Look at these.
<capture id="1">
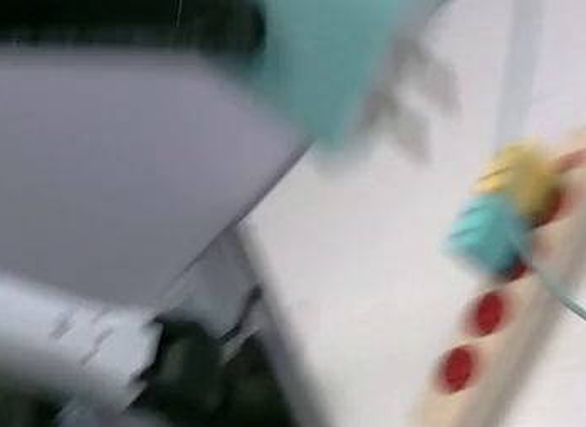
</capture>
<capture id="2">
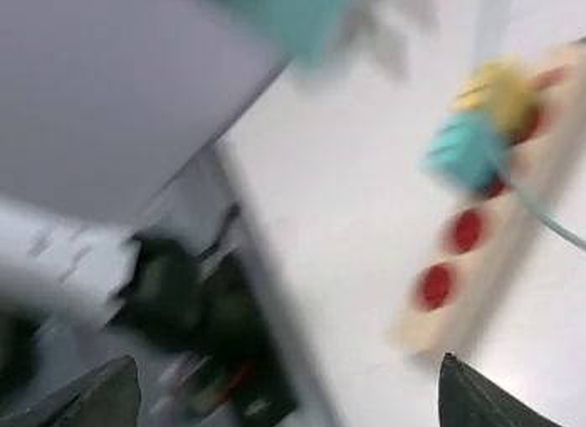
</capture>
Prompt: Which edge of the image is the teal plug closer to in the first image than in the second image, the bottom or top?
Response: bottom

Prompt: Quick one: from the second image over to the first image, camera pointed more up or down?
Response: up

